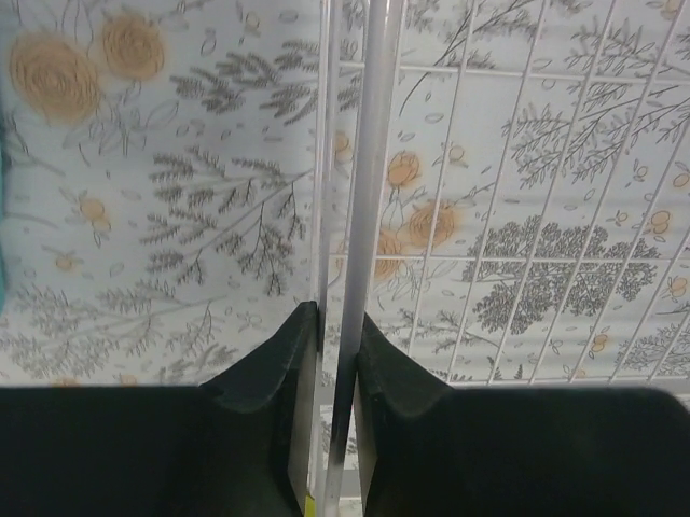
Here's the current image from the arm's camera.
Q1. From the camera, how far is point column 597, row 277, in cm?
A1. 27.4

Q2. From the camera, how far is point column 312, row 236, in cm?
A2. 24.6

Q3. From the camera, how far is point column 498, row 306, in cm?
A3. 28.2

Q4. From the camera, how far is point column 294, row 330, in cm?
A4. 11.4

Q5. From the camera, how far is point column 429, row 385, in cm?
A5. 7.8

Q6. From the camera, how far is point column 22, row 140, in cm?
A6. 20.8

